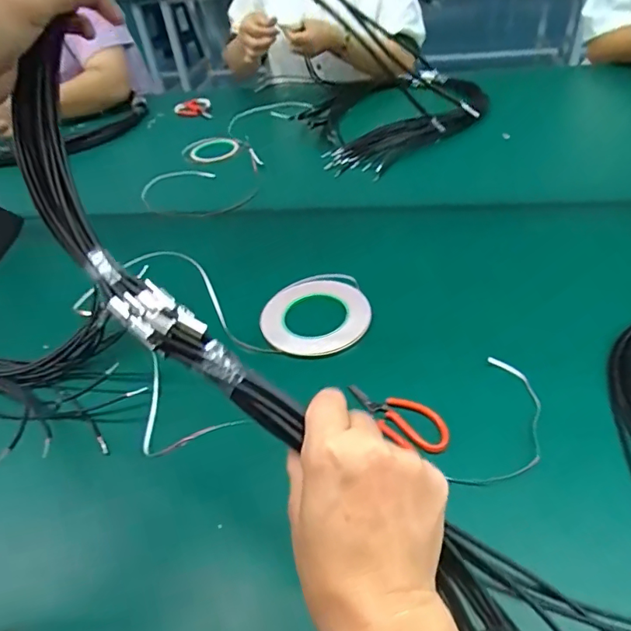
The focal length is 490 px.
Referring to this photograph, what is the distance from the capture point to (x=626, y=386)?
0.46 metres

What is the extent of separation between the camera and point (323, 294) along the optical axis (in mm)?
622

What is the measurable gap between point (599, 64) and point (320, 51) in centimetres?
62.7

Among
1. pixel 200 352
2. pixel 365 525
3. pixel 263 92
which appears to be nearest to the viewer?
pixel 365 525

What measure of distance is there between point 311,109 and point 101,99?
0.58 m

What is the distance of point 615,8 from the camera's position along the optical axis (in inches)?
40.89

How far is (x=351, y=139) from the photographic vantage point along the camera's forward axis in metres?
0.92

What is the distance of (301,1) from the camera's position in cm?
90.0

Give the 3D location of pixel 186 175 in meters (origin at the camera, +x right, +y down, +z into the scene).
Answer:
(-0.242, -0.262, 0.925)

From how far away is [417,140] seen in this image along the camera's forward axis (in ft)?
2.87

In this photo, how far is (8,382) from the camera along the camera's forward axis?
56.9cm

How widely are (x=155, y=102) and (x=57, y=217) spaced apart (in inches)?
39.25

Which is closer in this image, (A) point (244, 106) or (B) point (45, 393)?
(B) point (45, 393)

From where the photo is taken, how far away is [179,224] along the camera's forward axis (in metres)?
0.83

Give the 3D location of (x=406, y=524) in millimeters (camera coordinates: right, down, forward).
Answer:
(42, 96, 227)

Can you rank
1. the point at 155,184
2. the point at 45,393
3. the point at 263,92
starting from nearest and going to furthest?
the point at 45,393, the point at 155,184, the point at 263,92

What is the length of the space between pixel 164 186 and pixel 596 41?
0.99 metres

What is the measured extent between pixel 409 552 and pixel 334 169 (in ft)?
2.40

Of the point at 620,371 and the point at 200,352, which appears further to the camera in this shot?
the point at 620,371

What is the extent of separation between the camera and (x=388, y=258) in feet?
2.77

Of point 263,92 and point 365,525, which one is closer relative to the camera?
point 365,525

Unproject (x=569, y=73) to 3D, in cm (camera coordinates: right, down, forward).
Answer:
(63.3, -60.2, 123.1)

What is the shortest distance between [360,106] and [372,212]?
0.34m
